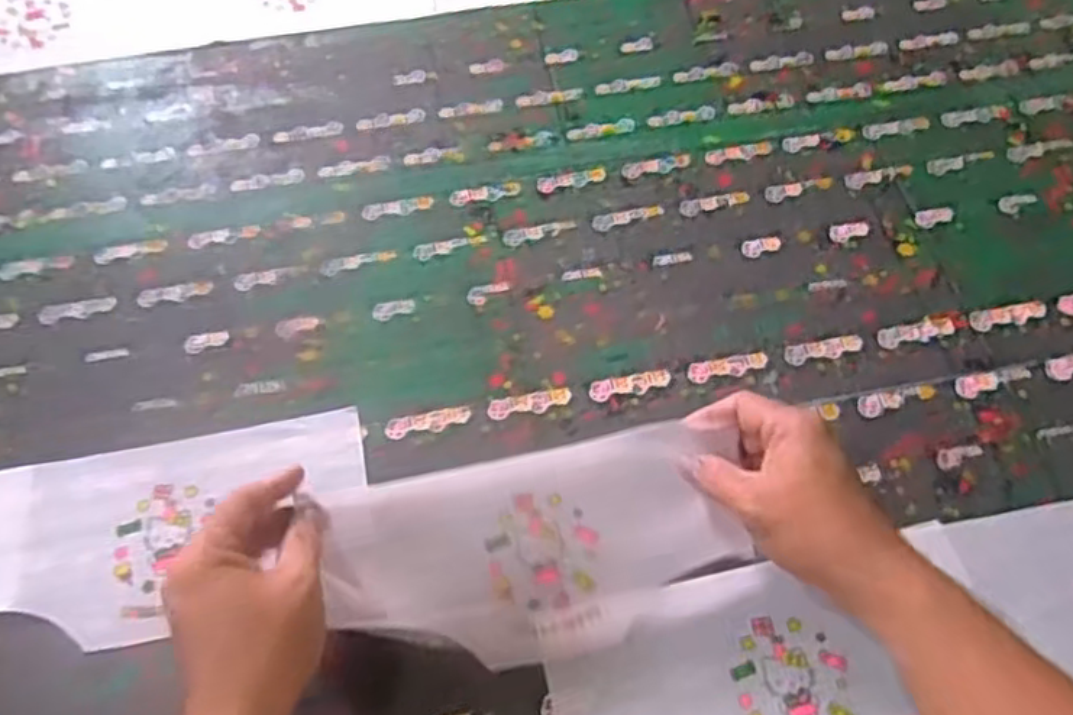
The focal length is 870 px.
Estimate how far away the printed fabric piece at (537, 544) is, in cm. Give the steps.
Endpoints: (325, 613), (741, 522)
Real span: about 27.6 cm
Apparent span = sqrt((741 - 325)^2 + (613 - 522)^2) = 426 px
Depth = focal length * real span / apparent span = 870 * 27.6 / 426 = 56.4 cm
